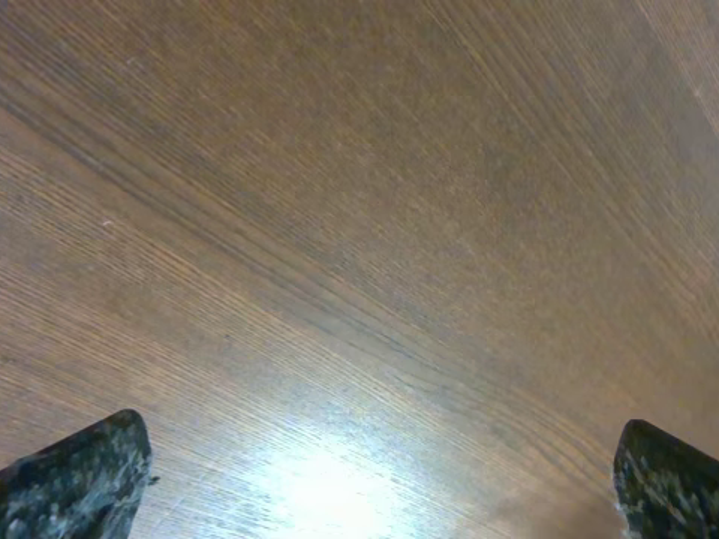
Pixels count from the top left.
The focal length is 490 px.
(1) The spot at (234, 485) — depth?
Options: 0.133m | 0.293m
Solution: 0.293m
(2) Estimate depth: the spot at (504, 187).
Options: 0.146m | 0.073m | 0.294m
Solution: 0.294m
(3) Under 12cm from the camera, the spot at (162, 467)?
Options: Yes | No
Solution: No
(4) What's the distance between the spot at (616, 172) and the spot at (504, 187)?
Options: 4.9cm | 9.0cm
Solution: 9.0cm
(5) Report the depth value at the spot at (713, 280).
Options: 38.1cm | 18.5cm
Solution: 38.1cm
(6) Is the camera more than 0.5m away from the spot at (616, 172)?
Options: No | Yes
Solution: No
